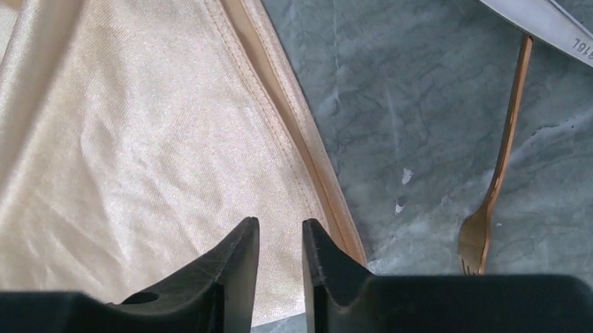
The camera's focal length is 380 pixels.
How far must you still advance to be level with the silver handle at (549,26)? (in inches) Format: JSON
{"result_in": 1.5}
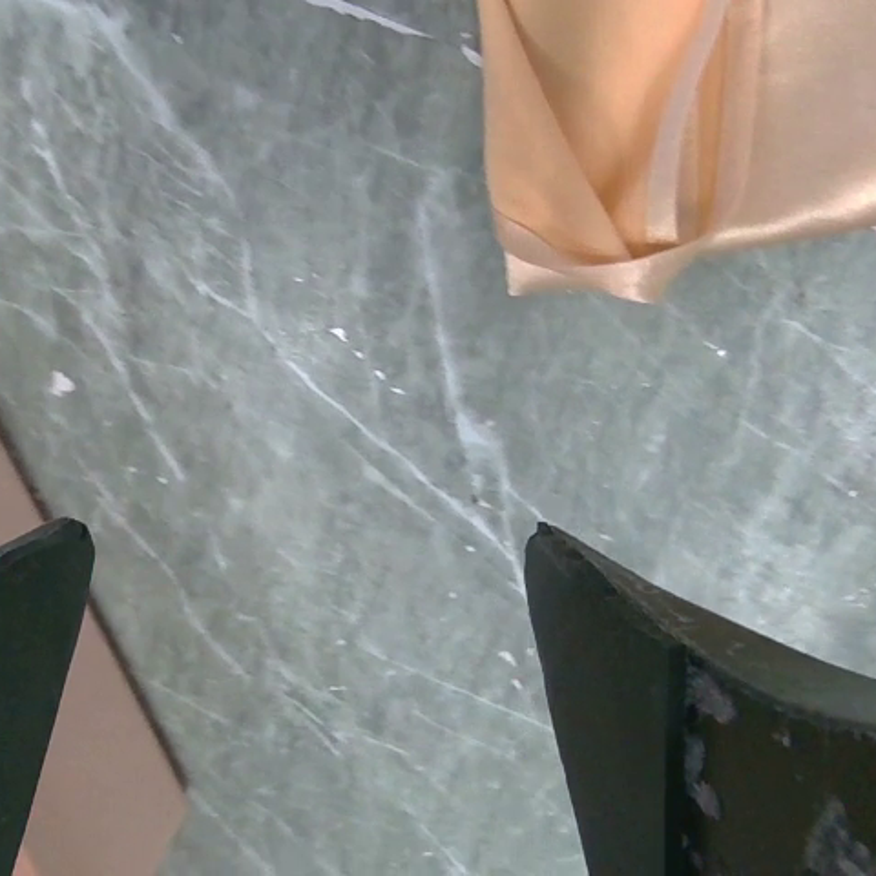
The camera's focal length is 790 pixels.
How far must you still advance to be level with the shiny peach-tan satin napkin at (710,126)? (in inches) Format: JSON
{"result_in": 4.7}
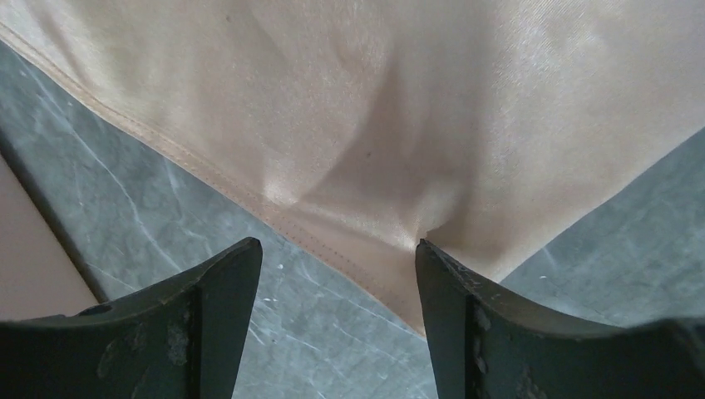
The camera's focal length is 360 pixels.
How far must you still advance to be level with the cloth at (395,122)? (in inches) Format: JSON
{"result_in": 0.8}
